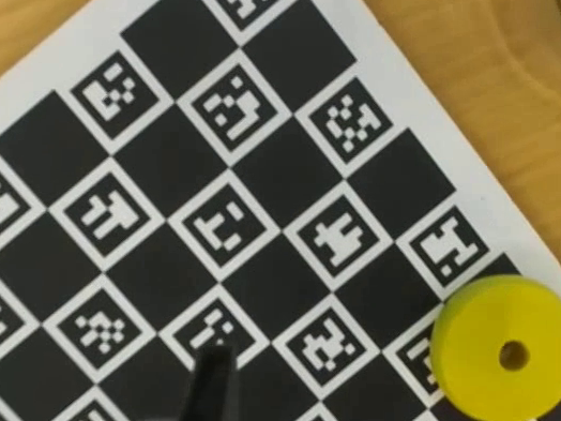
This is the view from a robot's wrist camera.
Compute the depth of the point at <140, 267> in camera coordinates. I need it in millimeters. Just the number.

192

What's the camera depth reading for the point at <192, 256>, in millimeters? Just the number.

192

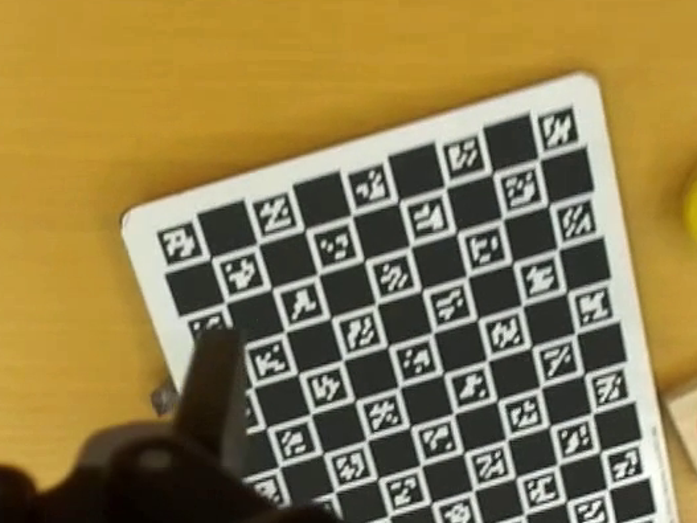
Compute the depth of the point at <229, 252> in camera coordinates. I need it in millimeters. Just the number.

394

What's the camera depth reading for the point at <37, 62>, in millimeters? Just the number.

383

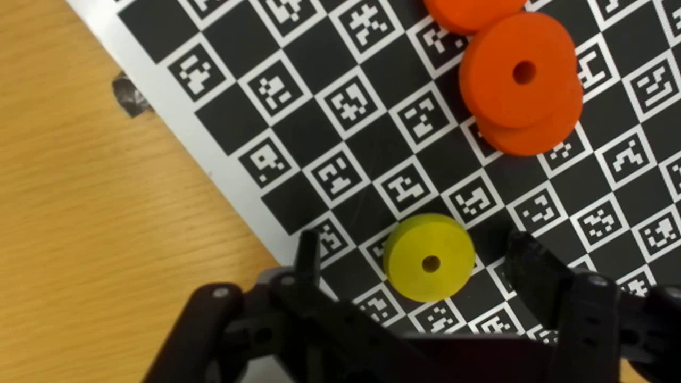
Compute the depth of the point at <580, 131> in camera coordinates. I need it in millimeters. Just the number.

153

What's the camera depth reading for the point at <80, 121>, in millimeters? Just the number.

166

